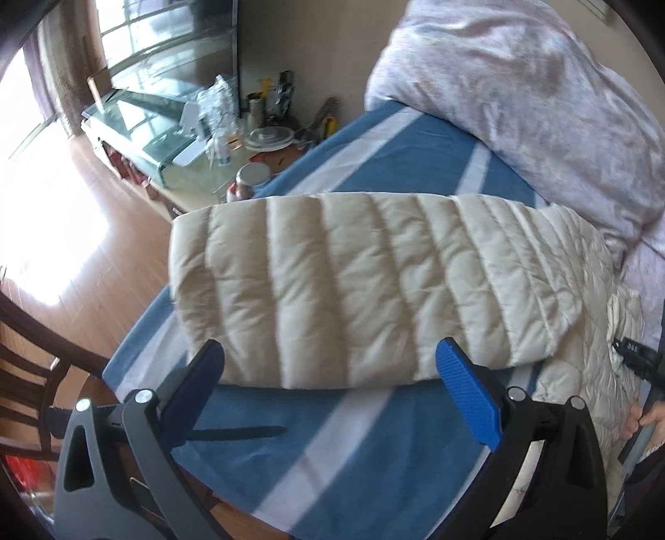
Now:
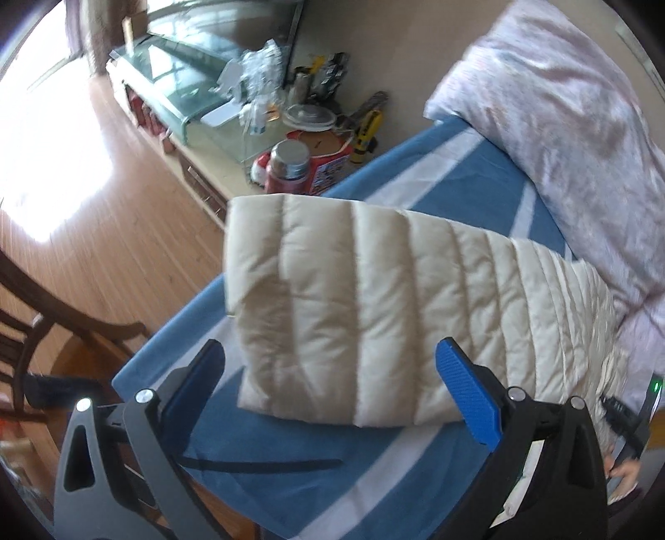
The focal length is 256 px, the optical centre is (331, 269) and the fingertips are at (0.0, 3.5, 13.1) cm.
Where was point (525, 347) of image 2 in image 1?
[481, 297]
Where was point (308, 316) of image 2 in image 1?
[229, 293]
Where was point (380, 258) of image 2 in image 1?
[287, 236]
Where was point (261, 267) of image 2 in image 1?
[191, 262]
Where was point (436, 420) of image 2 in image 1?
[376, 381]
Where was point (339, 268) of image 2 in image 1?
[250, 251]
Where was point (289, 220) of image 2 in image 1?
[213, 223]
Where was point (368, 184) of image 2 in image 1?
[289, 181]
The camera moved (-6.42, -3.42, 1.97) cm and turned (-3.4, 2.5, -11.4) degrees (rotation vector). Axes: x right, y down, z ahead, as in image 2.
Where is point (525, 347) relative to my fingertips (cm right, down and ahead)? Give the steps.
Match in image 1: (481, 297)
Lens distortion: too large to triangulate
Depth by eye ~ 17.5 cm
Right of the camera ~ 17.6 cm
Down from the camera ~ 7.0 cm
Offset = (right, down, depth) - fingertips = (17.6, 7.0, 17.5) - (0.0, 3.5, 13.1) = (17.6, 3.5, 4.4) cm
Between the fingers? no
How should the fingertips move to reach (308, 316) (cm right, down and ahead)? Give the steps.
Match in image 1: (229, 293)
Lens distortion: too large to triangulate
Depth by eye ~ 14.0 cm
Right of the camera = (x - centre x) * depth / focal length = (308 - 331) * 14.0 / 256 = -1.3 cm
Down from the camera = (y - centre y) * depth / focal length = (316 - 269) * 14.0 / 256 = 2.6 cm
Offset = (right, down, depth) - fingertips = (-1.3, 2.6, 14.0) - (0.0, 3.5, 13.1) = (-1.3, -0.9, 0.9) cm
Between the fingers? maybe
